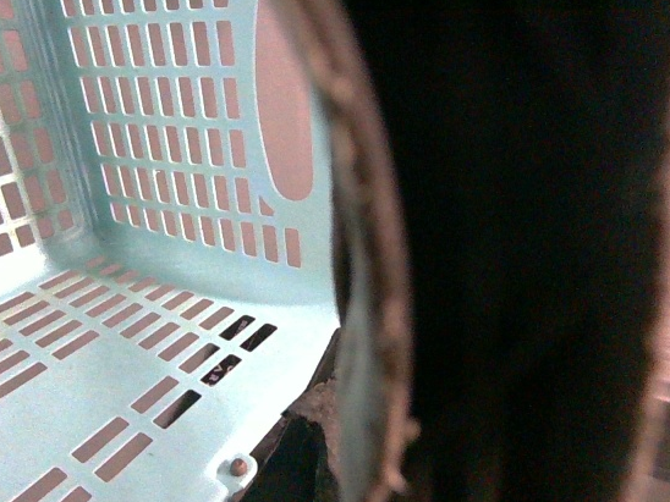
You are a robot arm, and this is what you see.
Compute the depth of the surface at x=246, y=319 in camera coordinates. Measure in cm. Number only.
26.5
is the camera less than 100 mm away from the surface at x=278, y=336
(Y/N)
N.
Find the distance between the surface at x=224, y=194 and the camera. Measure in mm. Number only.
278
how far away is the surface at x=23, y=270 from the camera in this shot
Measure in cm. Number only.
29.4
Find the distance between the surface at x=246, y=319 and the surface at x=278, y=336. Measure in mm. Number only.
24
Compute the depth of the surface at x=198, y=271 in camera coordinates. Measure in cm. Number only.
29.3
